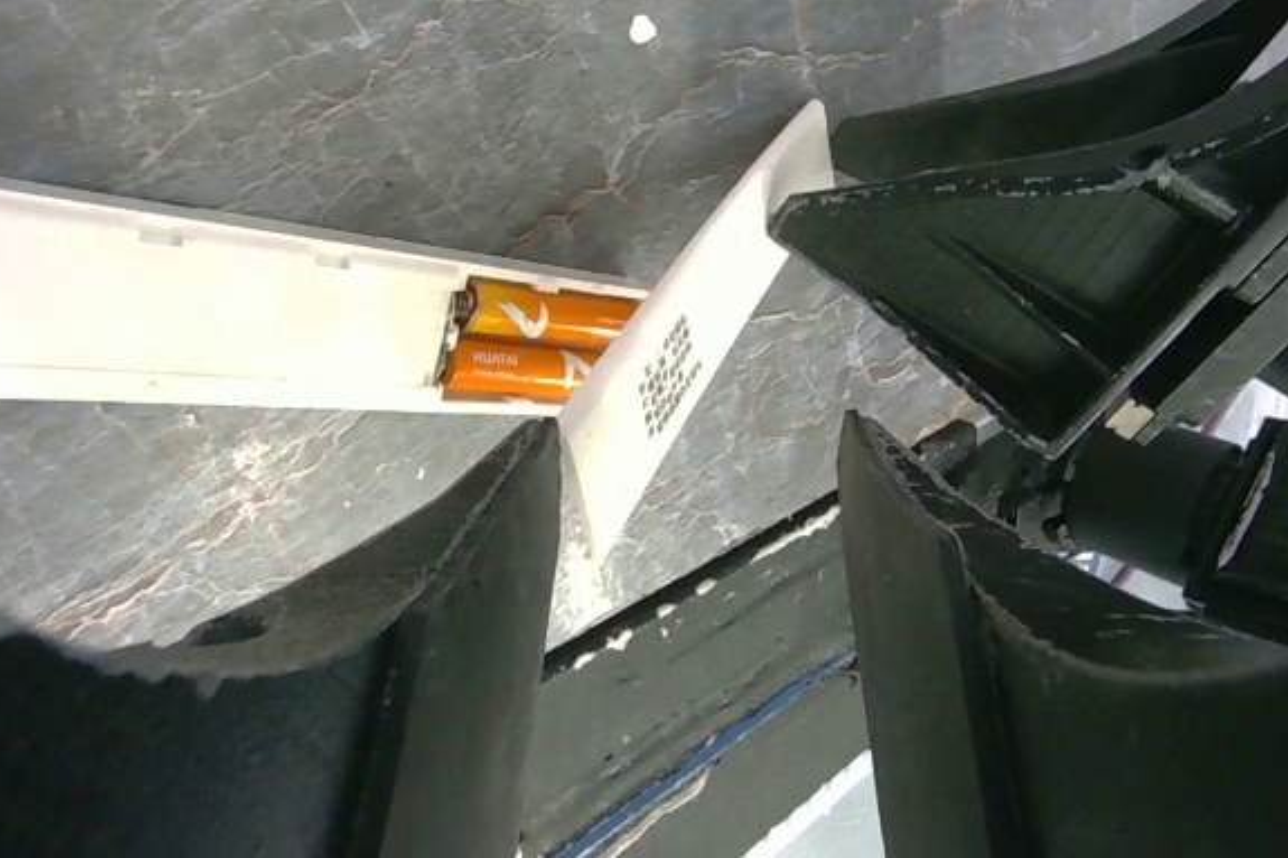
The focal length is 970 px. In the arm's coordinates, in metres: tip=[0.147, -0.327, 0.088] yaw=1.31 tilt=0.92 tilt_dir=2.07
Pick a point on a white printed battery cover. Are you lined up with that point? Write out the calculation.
White printed battery cover: pixel (691, 321)
Spot straight below the gripper: (617, 412)
Offset right in the image: about 0.030 m
Offset up in the image: about 0.007 m
Image right, in the arm's axes = (cos(yaw), sin(yaw)) = (cos(1.31), sin(1.31)) = (0.258, 0.966)
Image up, in the arm's axes = (-sin(yaw), cos(yaw)) = (-0.966, 0.258)
Move = offset right * image right + offset up * image up = 0.030 * (0.258, 0.966) + 0.007 * (-0.966, 0.258) = (0.001, 0.031) m
New position = tip + move = (0.147, -0.327) + (0.001, 0.031) = (0.148, -0.296) m
Length of the move = sqrt(0.001^2 + 0.031^2) = 0.031 m
Lined up (within 0.02 m)? 0.031 >= 0.02, so no
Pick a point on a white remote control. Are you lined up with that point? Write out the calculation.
White remote control: pixel (108, 312)
Spot straight below the gripper: (617, 412)
Offset right in the image: about -0.064 m
Offset up in the image: about 0.023 m
Image right, in the arm's axes = (cos(yaw), sin(yaw)) = (cos(1.31), sin(1.31)) = (0.258, 0.966)
Image up, in the arm's axes = (-sin(yaw), cos(yaw)) = (-0.966, 0.258)
Move = offset right * image right + offset up * image up = -0.064 * (0.258, 0.966) + 0.023 * (-0.966, 0.258) = (-0.039, -0.056) m
New position = tip + move = (0.147, -0.327) + (-0.039, -0.056) = (0.108, -0.383) m
Length of the move = sqrt((-0.039)^2 + (-0.056)^2) = 0.068 m
Lined up (within 0.02 m)? 0.068 >= 0.02, so no
